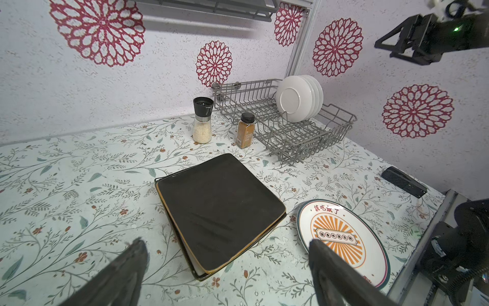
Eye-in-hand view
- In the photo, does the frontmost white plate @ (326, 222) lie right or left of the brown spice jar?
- right
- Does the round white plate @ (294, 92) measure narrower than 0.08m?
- no
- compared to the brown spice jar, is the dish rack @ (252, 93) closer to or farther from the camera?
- farther
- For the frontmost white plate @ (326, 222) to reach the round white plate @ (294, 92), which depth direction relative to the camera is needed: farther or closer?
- farther
